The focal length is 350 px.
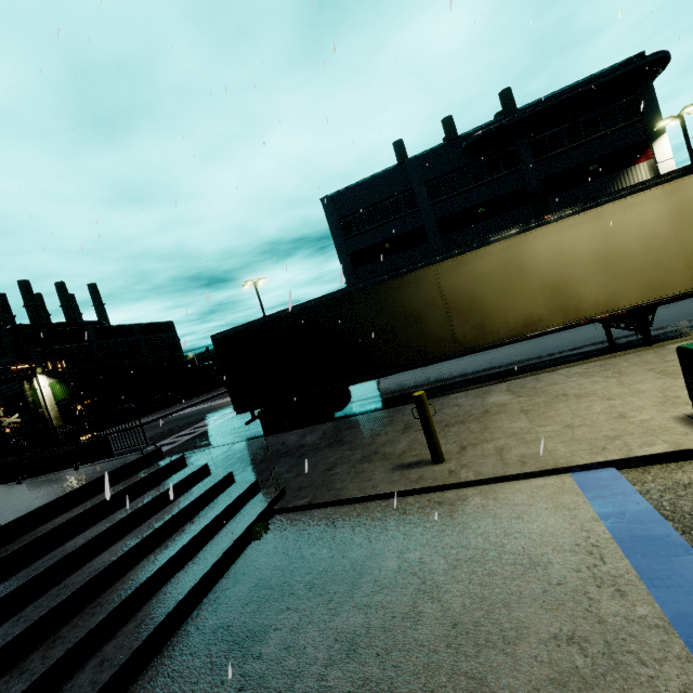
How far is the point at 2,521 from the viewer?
15.7 ft

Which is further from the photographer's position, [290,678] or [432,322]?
[432,322]

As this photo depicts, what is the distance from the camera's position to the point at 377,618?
10.4 feet

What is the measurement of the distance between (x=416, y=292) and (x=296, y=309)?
145 inches

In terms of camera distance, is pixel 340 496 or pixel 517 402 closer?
pixel 340 496

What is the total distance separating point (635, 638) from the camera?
237 cm

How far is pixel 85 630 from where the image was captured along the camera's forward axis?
3.52 meters

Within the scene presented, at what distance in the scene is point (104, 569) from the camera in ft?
13.8

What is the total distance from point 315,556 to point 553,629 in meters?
2.70

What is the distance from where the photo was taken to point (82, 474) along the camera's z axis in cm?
656

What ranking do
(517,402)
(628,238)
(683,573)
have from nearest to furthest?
1. (683,573)
2. (517,402)
3. (628,238)

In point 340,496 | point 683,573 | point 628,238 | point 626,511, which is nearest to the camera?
point 683,573

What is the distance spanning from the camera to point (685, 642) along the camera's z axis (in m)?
2.25

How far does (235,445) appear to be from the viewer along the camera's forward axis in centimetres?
1165

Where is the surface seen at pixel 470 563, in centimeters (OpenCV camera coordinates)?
(124, 218, 348)

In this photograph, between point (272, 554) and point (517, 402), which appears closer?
point (272, 554)

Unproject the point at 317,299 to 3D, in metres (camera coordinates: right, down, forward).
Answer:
(-0.87, -1.43, 10.54)

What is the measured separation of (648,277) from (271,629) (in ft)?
33.0

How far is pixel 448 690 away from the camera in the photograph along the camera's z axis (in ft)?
7.88

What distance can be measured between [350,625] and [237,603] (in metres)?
1.53

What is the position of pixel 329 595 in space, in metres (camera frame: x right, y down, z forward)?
(-0.18, 2.61, 3.64)

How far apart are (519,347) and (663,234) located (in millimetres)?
7558

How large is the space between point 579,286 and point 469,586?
789 centimetres
